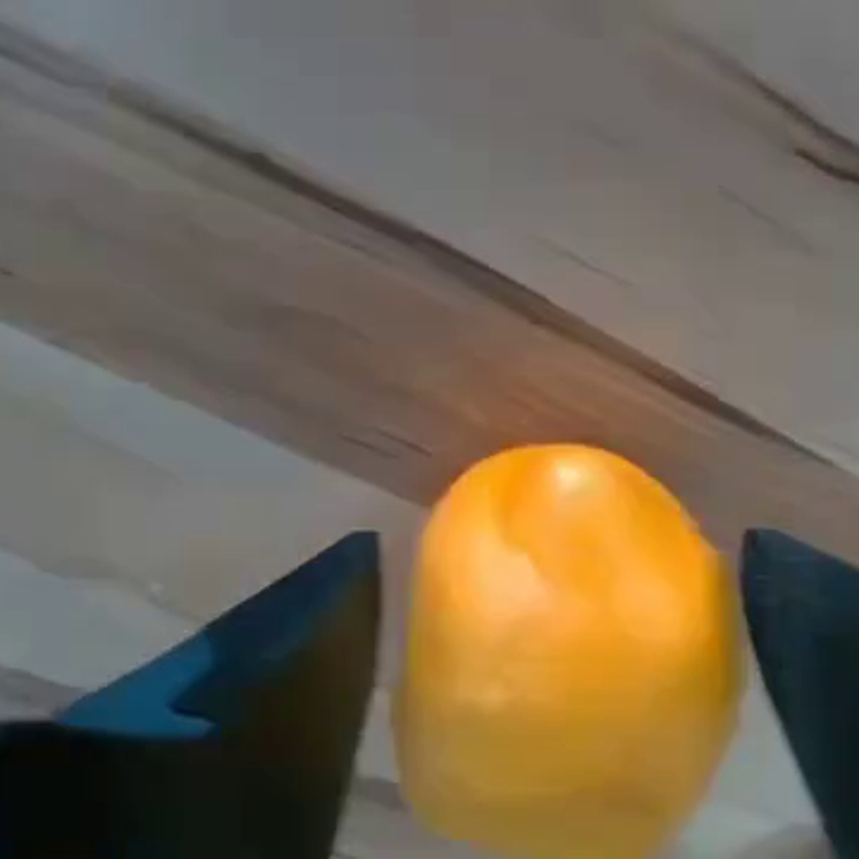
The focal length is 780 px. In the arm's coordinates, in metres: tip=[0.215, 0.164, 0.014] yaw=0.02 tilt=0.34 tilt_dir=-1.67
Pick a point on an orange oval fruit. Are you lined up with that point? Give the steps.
Orange oval fruit: at (559, 633)
Spot straight below the gripper: (578, 563)
Offset right in the picture ≈ -0.004 m
Offset up in the picture ≈ 0.004 m
Picture right, in the arm's axes = (cos(yaw), sin(yaw)) = (cos(0.02), sin(0.02)) = (1.000, 0.020)
Picture up, in the arm's axes = (-sin(yaw), cos(yaw)) = (-0.020, 1.000)
Move = offset right × picture right + offset up × picture up = -0.004 × (1.000, 0.020) + 0.004 × (-0.020, 1.000) = (-0.004, 0.004) m
New position = tip + move = (0.215, 0.164) + (-0.004, 0.004) = (0.211, 0.168) m
Distance to move = √((-0.004)² + 0.004²) = 0.006 m
Lined up (within 0.02 m)? 0.006 < 0.02, so yes
